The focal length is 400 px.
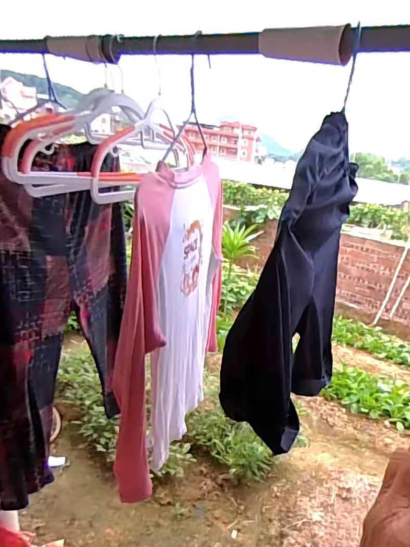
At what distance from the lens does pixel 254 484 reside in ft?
5.918

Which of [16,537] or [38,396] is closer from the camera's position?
[38,396]

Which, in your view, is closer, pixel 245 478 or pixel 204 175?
pixel 204 175

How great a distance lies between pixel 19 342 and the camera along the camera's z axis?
32.17 inches

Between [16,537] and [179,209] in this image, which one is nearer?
[179,209]

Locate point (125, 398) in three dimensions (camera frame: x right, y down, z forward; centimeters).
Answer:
(-10.1, 16.3, 51.4)

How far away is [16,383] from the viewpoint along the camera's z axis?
0.814 metres

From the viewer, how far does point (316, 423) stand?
2.439 m

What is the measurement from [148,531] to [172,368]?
4.682 ft

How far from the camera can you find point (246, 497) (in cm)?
177.3

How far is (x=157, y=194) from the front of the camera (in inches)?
20.61

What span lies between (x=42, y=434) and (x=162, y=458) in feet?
1.220

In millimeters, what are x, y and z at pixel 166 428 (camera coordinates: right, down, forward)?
(-65, 261, 650)

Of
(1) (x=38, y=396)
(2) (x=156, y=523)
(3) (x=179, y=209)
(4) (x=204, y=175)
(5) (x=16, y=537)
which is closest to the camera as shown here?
(3) (x=179, y=209)

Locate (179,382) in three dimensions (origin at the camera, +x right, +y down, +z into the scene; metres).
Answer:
(-0.044, 0.194, 0.695)

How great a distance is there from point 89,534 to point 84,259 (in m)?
1.340

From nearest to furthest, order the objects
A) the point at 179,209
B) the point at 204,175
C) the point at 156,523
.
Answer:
the point at 179,209
the point at 204,175
the point at 156,523

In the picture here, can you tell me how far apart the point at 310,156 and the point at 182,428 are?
53.0 cm

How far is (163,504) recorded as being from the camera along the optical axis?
5.762ft

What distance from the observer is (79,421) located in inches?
89.20

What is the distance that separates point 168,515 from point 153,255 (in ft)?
5.403

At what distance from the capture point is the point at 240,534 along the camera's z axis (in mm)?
1609

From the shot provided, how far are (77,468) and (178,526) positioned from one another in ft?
2.126
